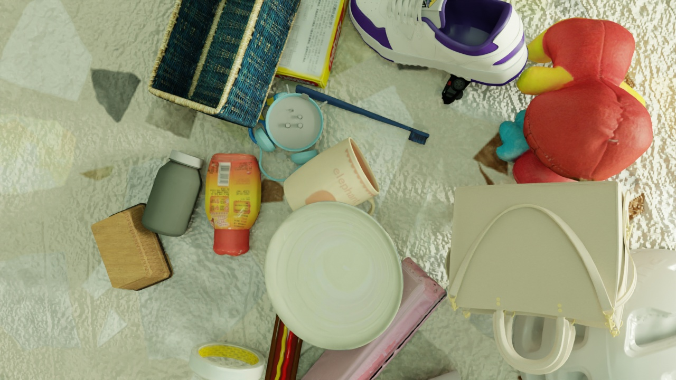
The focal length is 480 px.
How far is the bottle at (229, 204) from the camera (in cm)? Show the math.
Opposite edges: (234, 153), (231, 255)
Actual size across the view ~ 13.6 cm
Size in pixels = sqrt((234 - 231)**2 + (255 - 153)**2) = 102 px
Distance = focal length * actual size / size in pixels = 480 * 13.6 / 102 = 64.0 cm
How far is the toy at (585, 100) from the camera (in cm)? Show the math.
Opposite edges: (586, 18), (586, 180)
Actual size across the view ~ 18.5 cm
Size in pixels = 180 - 18 = 162 px
Distance = focal length * actual size / size in pixels = 480 * 18.5 / 162 = 54.8 cm
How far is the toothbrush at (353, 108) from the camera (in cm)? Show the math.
Opposite edges: (295, 88), (426, 140)
Actual size across the view ~ 18.9 cm
Size in pixels = sqrt((426 - 295)**2 + (140 - 88)**2) = 141 px
Distance = focal length * actual size / size in pixels = 480 * 18.9 / 141 = 64.3 cm
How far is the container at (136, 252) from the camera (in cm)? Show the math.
Opposite edges: (115, 213), (146, 287)
Actual size across the view ~ 10.8 cm
Size in pixels = sqrt((146 - 115)**2 + (287 - 213)**2) = 80 px
Distance = focal length * actual size / size in pixels = 480 * 10.8 / 80 = 64.8 cm
